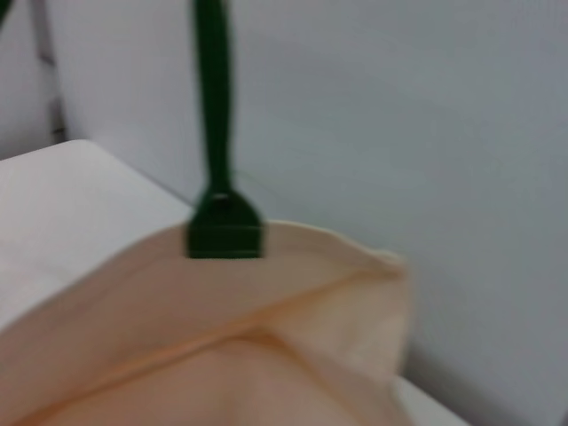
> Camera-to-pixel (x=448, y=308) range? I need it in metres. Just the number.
0.463
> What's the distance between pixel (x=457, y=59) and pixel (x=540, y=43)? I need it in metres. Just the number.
0.057
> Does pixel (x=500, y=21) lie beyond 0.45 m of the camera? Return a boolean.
False
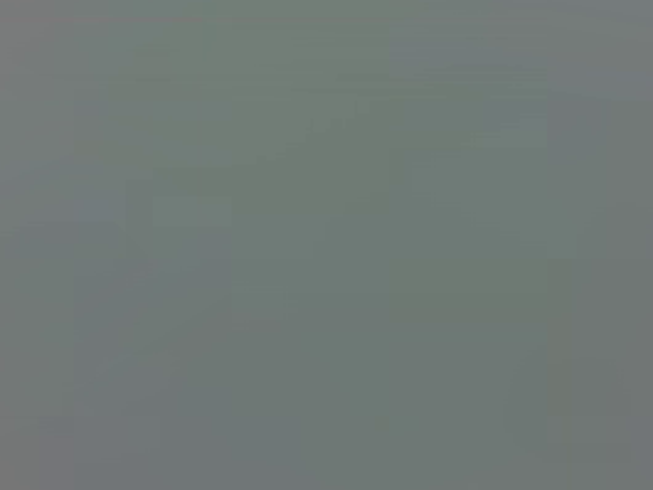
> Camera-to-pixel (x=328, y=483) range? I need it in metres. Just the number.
0.369
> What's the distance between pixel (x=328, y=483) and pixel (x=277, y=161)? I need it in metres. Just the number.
0.081
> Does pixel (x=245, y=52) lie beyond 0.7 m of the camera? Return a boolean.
False
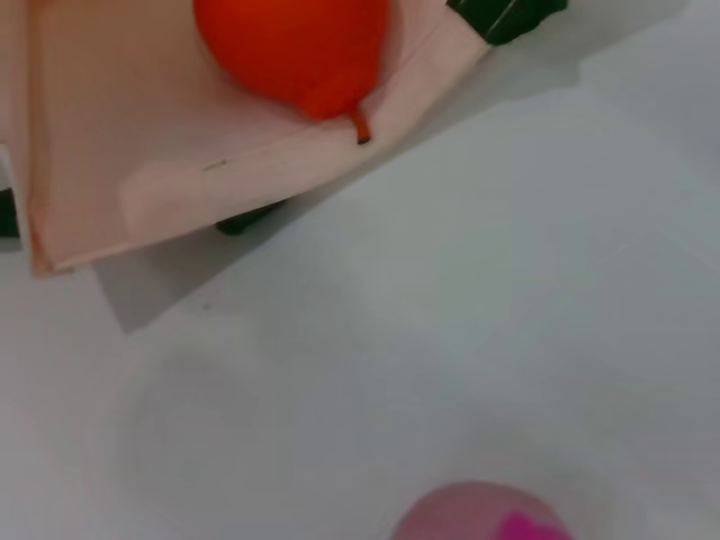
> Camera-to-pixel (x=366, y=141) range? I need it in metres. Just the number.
0.314
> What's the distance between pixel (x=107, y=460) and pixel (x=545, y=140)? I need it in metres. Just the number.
0.239
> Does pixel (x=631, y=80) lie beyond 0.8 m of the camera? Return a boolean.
False
